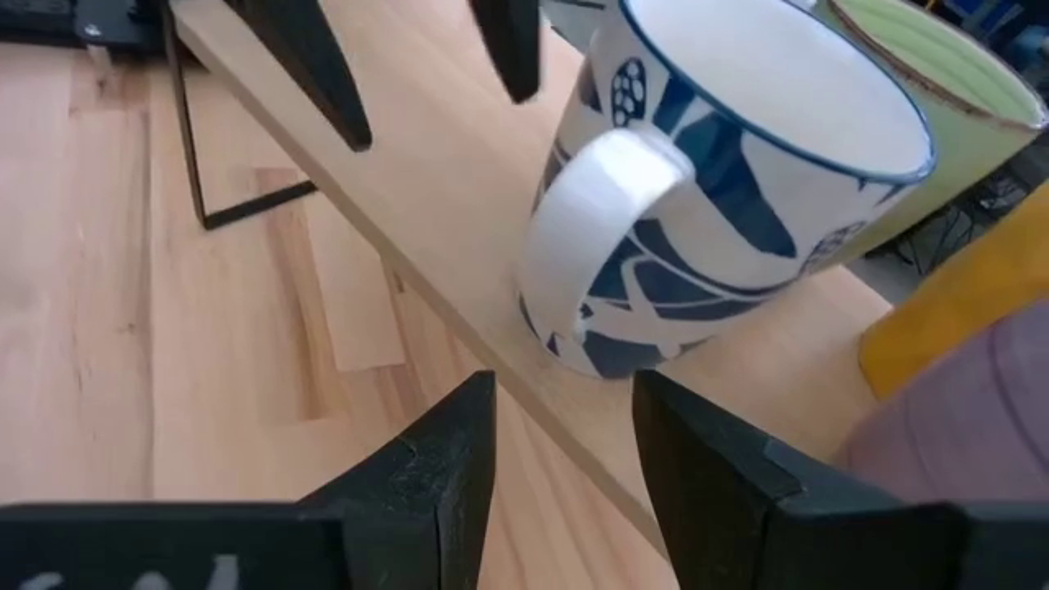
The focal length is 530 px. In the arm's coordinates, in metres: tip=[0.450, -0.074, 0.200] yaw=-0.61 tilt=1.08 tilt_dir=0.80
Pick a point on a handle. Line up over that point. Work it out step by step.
Handle: pixel (599, 215)
Going straight down, the gripper lands: below the image
Offset right in the image ≈ -0.001 m
Offset up in the image ≈ 0.029 m
Image right, in the arm's axes = (cos(yaw), sin(yaw)) = (cos(-0.61), sin(-0.61)) = (0.820, -0.573)
Image up, in the arm's axes = (-sin(yaw), cos(yaw)) = (0.573, 0.820)
Move = offset right × image right + offset up × image up = -0.001 × (0.820, -0.573) + 0.029 × (0.573, 0.820) = (0.016, 0.024) m
Goal = tip + move = (0.450, -0.074) + (0.016, 0.024) = (0.466, -0.050) m
Length of the move = √(0.016² + 0.024²) = 0.029 m
Already lined up (within 0.02 m)? 0.029 ≥ 0.02, so no
